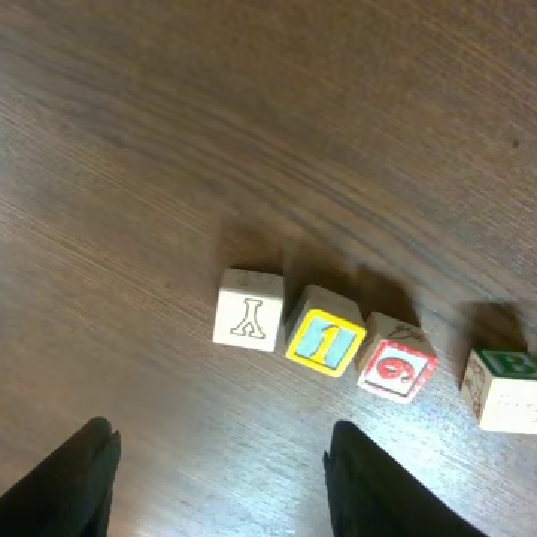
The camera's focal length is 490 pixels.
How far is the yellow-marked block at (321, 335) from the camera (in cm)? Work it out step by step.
True size ≈ 3.8 cm
Edge pixels: (307, 365), (341, 297)
Apparent size = √((341 - 307)² + (365 - 297)²) = 76 px
Depth = focal length × true size / apparent size = 490 × 3.8 / 76 = 24.5 cm
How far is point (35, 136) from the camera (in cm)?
24.2
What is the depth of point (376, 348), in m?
0.23
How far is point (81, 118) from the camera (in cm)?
23.6
